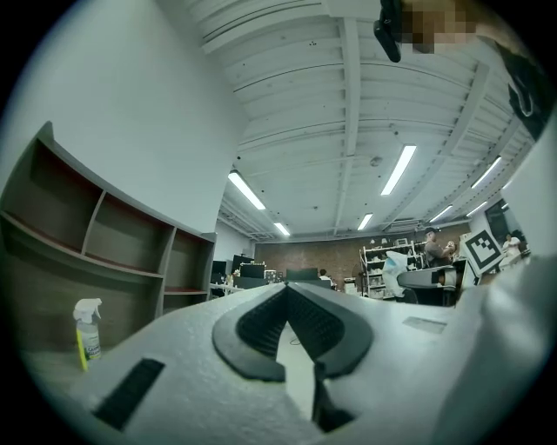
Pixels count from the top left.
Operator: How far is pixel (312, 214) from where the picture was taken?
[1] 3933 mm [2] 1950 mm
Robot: 1
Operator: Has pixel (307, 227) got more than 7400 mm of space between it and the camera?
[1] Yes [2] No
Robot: 2
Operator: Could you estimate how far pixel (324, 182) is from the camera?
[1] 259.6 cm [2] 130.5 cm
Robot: 1
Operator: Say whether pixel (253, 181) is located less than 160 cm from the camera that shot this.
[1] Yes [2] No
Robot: 2
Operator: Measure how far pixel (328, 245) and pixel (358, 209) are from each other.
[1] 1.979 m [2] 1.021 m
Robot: 1
